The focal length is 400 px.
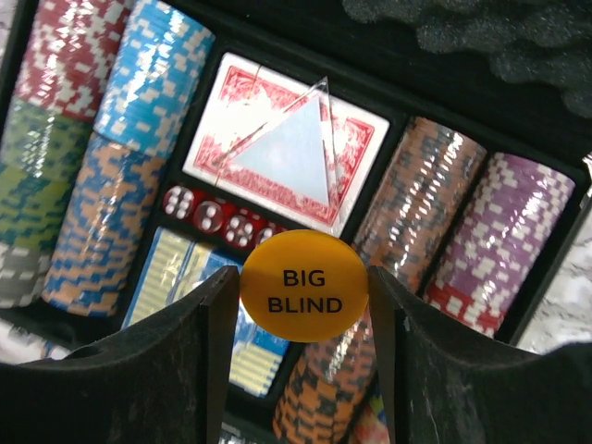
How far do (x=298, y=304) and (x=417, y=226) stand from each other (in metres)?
0.069

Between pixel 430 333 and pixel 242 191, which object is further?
pixel 242 191

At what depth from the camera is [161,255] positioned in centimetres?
22.1

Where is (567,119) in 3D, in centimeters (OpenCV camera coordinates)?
(11.9, -4.5, 16.8)

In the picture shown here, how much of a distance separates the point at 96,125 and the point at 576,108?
0.220 metres

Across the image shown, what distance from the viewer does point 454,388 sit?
2.06 inches

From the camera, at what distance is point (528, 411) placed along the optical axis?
1.56 inches

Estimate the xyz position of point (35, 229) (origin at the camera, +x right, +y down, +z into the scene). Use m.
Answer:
(-0.136, 0.004, 0.217)

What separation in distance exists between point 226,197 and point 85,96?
0.085 metres

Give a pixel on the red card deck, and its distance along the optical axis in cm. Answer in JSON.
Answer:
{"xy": [231, 102], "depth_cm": 20.6}

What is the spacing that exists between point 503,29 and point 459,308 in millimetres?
119

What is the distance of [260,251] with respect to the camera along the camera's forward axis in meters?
0.146

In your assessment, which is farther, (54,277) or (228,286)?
(54,277)

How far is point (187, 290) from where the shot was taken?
22.0 cm

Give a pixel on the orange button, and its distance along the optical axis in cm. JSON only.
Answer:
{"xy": [303, 282], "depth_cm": 14.7}

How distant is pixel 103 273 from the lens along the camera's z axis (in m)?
0.213

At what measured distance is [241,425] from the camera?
0.215 m

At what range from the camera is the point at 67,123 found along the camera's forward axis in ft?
0.673

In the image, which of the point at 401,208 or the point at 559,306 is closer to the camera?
the point at 401,208
